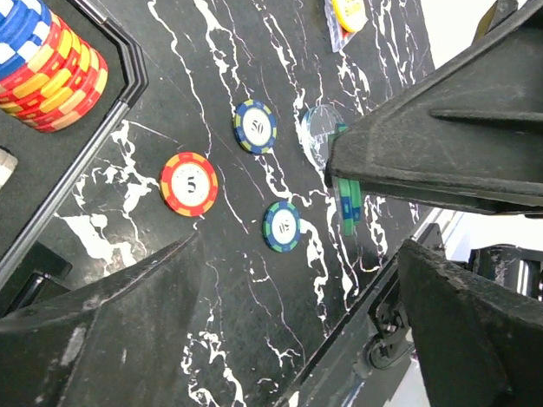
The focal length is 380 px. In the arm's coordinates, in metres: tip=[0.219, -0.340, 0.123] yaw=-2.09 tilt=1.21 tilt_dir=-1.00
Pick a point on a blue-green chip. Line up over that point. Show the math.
Blue-green chip: pixel (282, 226)
Spot straight below the gripper: (156, 245)
Offset right in the image ~ 0.104 m
Offset up in the image ~ 0.014 m
Image right, in the arm's axes = (cos(yaw), sin(yaw)) = (cos(-2.09), sin(-2.09)) = (-0.496, -0.868)
Image up, in the arm's axes = (-sin(yaw), cos(yaw)) = (0.868, -0.496)
Move = offset right * image right + offset up * image up = 0.104 * (-0.496, -0.868) + 0.014 * (0.868, -0.496) = (-0.039, -0.097) m
Goal = tip + move = (0.219, -0.340) + (-0.039, -0.097) = (0.180, -0.437) m
Distance to move = sqrt((-0.039)**2 + (-0.097)**2) = 0.105 m
Already lined up (within 0.02 m)? 0.105 >= 0.02, so no
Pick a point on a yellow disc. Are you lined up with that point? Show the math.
Yellow disc: pixel (349, 7)
Spot straight below the gripper: (156, 245)
Offset right in the image ~ 0.171 m
Offset up in the image ~ 0.223 m
Image right, in the arm's axes = (cos(yaw), sin(yaw)) = (cos(-2.09), sin(-2.09)) = (-0.496, -0.868)
Image up, in the arm's axes = (-sin(yaw), cos(yaw)) = (0.868, -0.496)
Move = offset right * image right + offset up * image up = 0.171 * (-0.496, -0.868) + 0.223 * (0.868, -0.496) = (0.109, -0.259) m
Goal = tip + move = (0.219, -0.340) + (0.109, -0.259) = (0.328, -0.599) m
Distance to move = sqrt(0.109**2 + (-0.259)**2) = 0.281 m
Lined up (within 0.02 m)? 0.281 >= 0.02, so no
